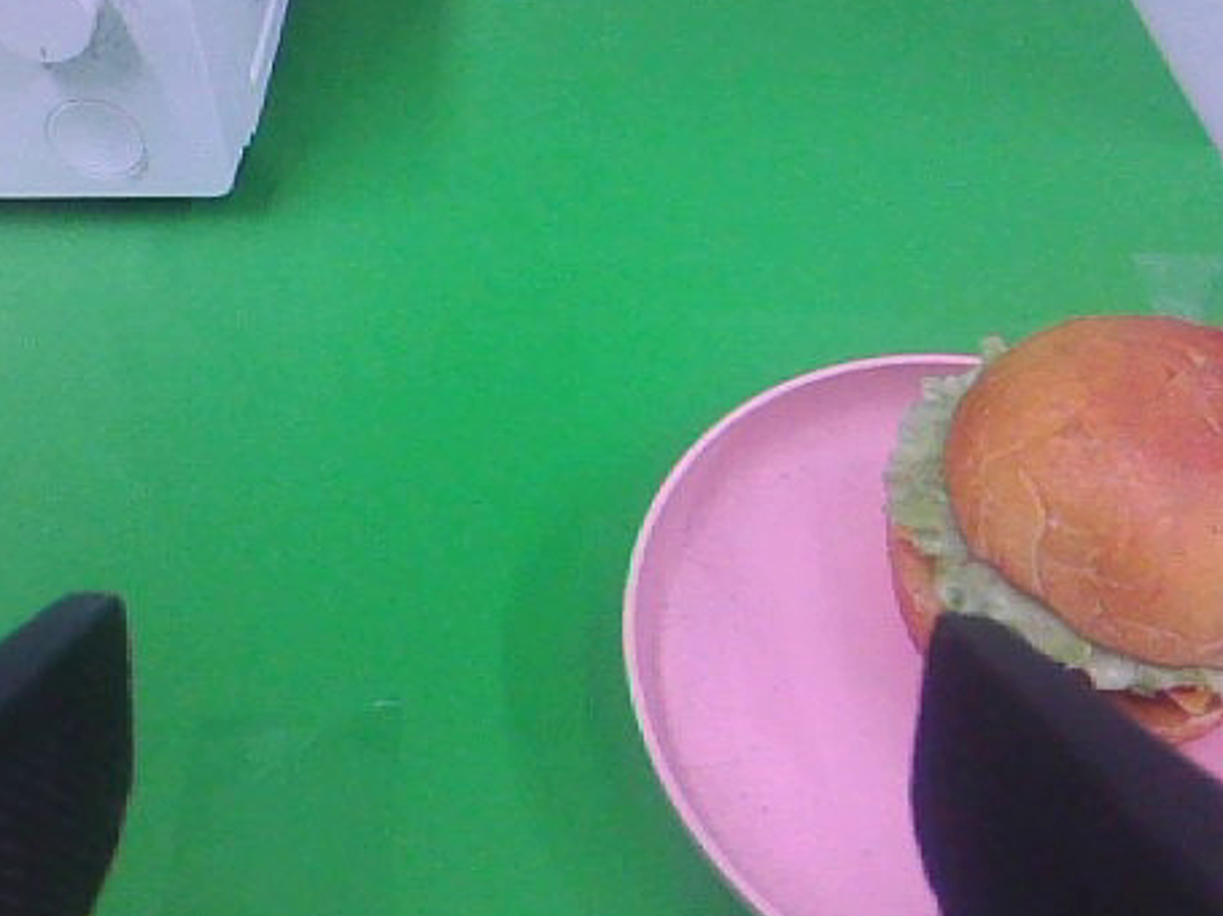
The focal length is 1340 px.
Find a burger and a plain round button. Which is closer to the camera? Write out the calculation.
Burger: pixel (1138, 491), depth ≈ 29.5 cm
Plain round button: pixel (95, 138), depth ≈ 49.3 cm
Depths: 29.5 < 49.3
Closer to the camera: burger
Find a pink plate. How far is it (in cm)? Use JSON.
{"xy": [771, 664], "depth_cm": 37.4}
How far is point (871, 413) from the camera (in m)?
0.421
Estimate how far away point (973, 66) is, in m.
0.577
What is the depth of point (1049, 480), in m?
0.303
